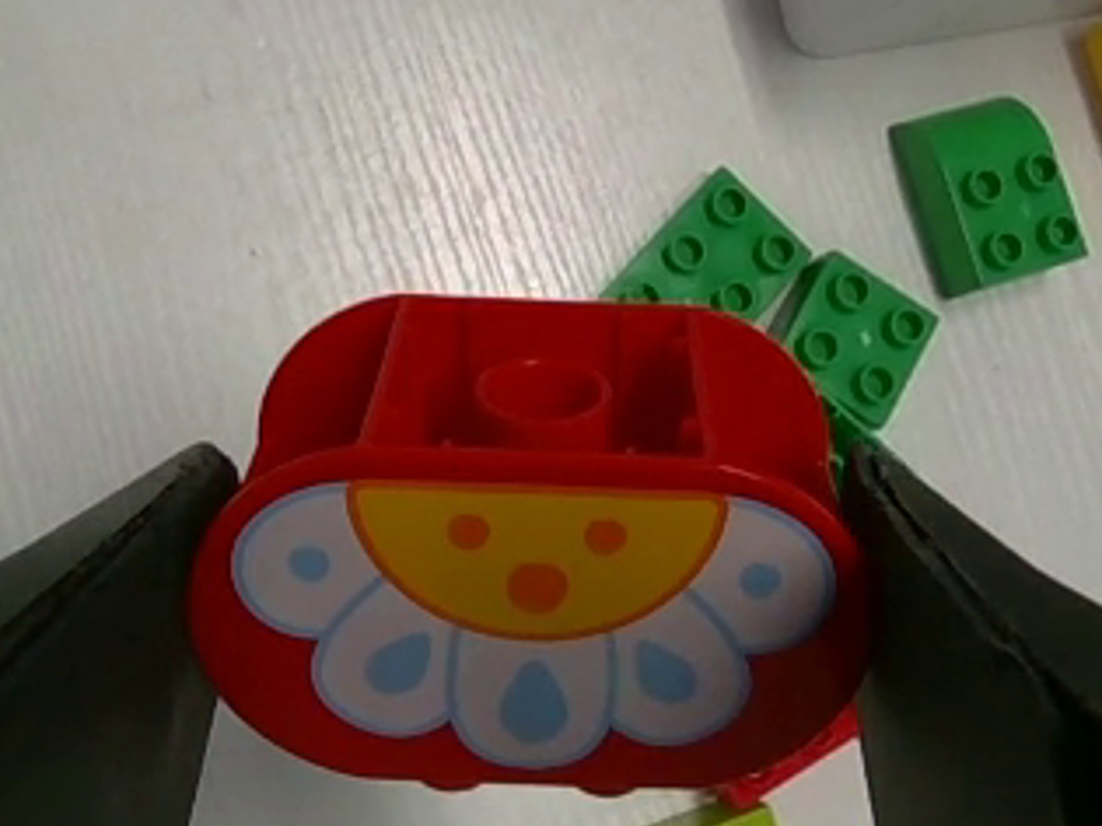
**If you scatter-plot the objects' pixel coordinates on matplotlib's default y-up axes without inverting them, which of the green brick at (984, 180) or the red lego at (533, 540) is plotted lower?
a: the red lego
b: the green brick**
b

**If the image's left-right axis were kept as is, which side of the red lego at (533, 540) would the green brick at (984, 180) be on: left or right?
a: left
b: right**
b

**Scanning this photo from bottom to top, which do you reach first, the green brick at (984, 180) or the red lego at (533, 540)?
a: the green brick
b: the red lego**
b

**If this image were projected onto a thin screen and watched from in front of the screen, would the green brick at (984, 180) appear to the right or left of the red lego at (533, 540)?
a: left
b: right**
b

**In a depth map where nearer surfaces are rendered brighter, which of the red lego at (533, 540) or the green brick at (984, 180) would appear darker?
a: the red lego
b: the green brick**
b

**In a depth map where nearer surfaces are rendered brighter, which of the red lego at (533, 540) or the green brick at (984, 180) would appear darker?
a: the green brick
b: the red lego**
a

